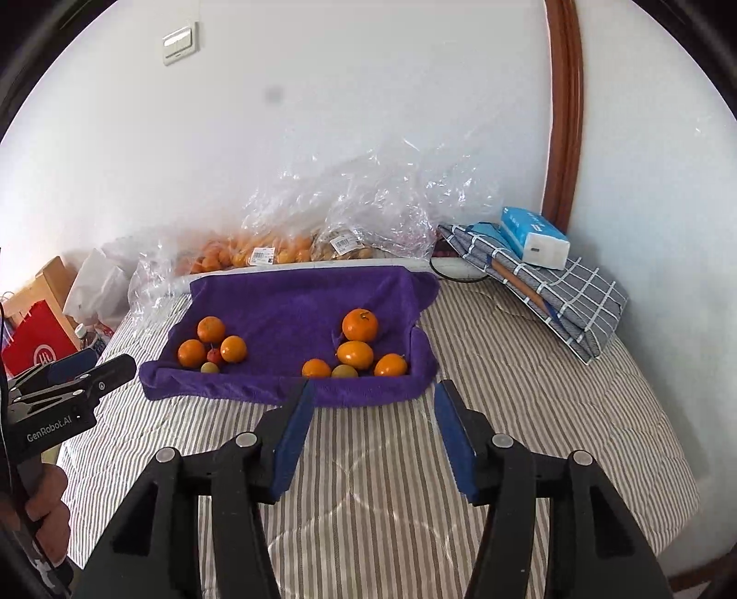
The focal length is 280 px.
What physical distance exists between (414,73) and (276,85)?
0.260 meters

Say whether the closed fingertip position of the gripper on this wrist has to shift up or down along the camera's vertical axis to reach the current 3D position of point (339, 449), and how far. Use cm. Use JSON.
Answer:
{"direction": "down", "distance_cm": 9.4}

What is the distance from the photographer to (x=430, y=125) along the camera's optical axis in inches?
17.95

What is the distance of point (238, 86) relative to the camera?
36.6cm

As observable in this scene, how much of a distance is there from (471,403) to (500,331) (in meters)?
0.126

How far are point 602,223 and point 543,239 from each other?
0.685ft

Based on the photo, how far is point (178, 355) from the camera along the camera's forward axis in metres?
0.311

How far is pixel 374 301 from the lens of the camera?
1.297 feet

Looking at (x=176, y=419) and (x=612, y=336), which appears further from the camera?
(x=612, y=336)

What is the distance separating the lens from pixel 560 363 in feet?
1.009

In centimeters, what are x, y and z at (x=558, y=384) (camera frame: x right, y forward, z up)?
(22.4, 28.5, -8.6)

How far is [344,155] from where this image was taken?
0.481m

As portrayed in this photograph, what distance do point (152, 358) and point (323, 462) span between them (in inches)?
12.78

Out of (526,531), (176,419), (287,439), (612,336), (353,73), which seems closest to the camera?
(526,531)

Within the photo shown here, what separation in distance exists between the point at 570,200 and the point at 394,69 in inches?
18.59

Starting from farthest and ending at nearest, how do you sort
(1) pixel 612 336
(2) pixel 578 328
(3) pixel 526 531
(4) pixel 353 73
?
(4) pixel 353 73 → (1) pixel 612 336 → (2) pixel 578 328 → (3) pixel 526 531

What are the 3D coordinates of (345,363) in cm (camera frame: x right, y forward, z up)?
(-3.1, 30.3, -5.4)

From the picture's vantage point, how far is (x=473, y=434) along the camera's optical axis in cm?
8.0

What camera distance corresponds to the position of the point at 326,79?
38.6 cm

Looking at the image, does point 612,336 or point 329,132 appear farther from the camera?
point 329,132

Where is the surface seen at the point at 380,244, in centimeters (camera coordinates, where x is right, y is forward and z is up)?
(1.0, 44.6, 11.0)

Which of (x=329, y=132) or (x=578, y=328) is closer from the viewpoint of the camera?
(x=578, y=328)

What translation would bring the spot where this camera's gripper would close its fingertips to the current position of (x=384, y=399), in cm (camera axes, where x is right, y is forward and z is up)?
(0.9, 14.9, -5.1)

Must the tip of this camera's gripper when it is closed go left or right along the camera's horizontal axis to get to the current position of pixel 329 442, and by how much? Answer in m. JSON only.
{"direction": "left", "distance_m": 0.045}

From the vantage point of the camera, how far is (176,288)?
427 mm

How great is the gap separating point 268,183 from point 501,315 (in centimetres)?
48.2

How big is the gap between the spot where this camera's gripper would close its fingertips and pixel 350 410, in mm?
170
